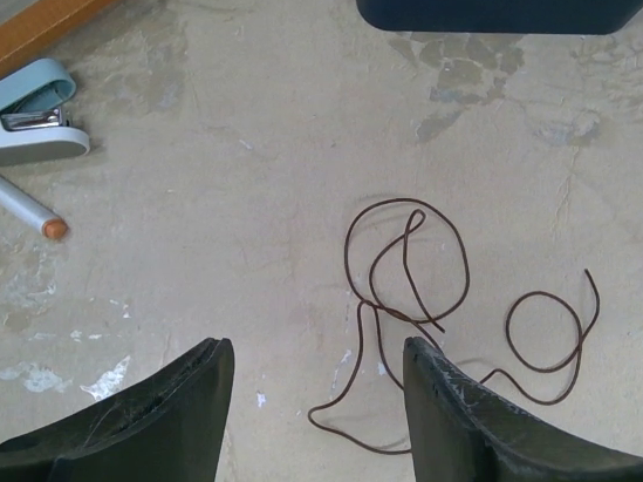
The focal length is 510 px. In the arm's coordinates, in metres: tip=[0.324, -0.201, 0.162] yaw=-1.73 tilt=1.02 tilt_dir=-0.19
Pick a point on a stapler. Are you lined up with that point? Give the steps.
Stapler: pixel (20, 113)
Where the gripper would land if lowered straight down: (313, 354)
Error right in the image ~ -0.168 m
Error up in the image ~ 0.133 m
Image right, in the arm's axes = (cos(yaw), sin(yaw)) = (cos(-1.73), sin(-1.73)) = (-0.159, -0.987)
Image up, in the arm's axes = (-sin(yaw), cos(yaw)) = (0.987, -0.159)
Move = error right * image right + error up * image up = -0.168 * (-0.159, -0.987) + 0.133 * (0.987, -0.159) = (0.158, 0.145) m
Target = tip + move = (0.324, -0.201) + (0.158, 0.145) = (0.482, -0.056) m
Distance to move = sqrt(0.158**2 + 0.145**2) = 0.214 m
Lined up (within 0.02 m)? 0.214 >= 0.02, so no
